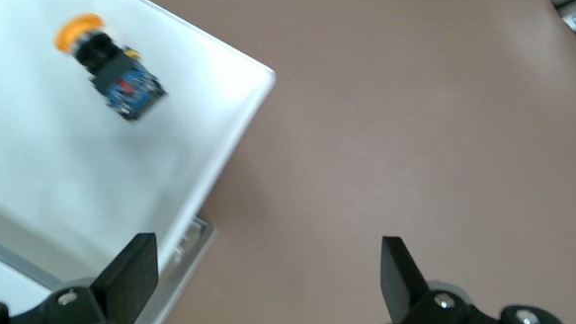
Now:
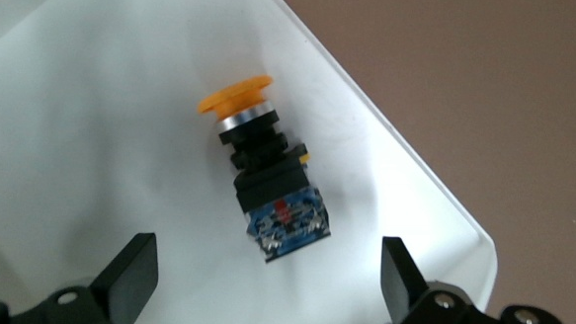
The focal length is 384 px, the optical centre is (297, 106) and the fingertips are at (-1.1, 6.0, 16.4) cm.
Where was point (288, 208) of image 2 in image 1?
[126, 83]
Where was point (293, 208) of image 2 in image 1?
[129, 82]
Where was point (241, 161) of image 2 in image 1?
[91, 66]
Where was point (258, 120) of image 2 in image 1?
[92, 38]
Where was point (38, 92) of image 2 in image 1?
out of view
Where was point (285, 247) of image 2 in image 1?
[134, 108]
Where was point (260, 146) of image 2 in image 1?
[98, 53]
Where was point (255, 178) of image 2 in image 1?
[100, 72]
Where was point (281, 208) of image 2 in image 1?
[121, 83]
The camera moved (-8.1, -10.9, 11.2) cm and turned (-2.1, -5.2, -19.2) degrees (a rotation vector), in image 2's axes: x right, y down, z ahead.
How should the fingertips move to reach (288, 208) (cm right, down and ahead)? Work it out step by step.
In image 1: (126, 83)
Lens distortion: small
Corrected for the turn = (126, 83) rotated by (2.1, 5.2, 19.2) degrees = (183, 22)
Shift in y = 22 - 208 = -186 px
Pixels from centre = 22 - 106 = -84 px
Depth = (focal length × move down - pixels from centre × move ahead) / shift = (384 × (-10.9) - (-84) × 11.2) / (-186) = (-4185.6 - (-940.8)) / (-186) = -3244.8 / (-186) = 17.4 cm
Right of the camera = (x - centre x) × depth / focal length = (288 - 297) × 17.4 / 384 = -0.4 cm
Down from the camera = (y - centre y) × depth / focal length = (208 - 106) × 17.4 / 384 = 4.6 cm
From the fingertips = (right, down, depth) - fingertips = (-0.4, 4.6, 17.4) - (-1.1, 6.0, 16.4) = (0.7, -1.4, 1.0) cm
Is that point where the fingertips would close? maybe
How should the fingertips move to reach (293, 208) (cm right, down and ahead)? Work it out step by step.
In image 1: (129, 82)
Lens distortion: small
Corrected for the turn = (129, 82) rotated by (2.1, 5.2, 19.2) degrees = (186, 22)
Shift in y = 22 - 208 = -186 px
Pixels from centre = 22 - 106 = -84 px
Depth = (focal length × move down - pixels from centre × move ahead) / shift = (384 × (-10.9) - (-84) × 11.2) / (-186) = (-4185.6 - (-940.8)) / (-186) = -3244.8 / (-186) = 17.4 cm
Right of the camera = (x - centre x) × depth / focal length = (293 - 297) × 17.4 / 384 = -0.2 cm
Down from the camera = (y - centre y) × depth / focal length = (208 - 106) × 17.4 / 384 = 4.6 cm
From the fingertips = (right, down, depth) - fingertips = (-0.2, 4.6, 17.4) - (-1.1, 6.0, 16.4) = (0.9, -1.4, 1.0) cm
Is that point where the fingertips would close? maybe
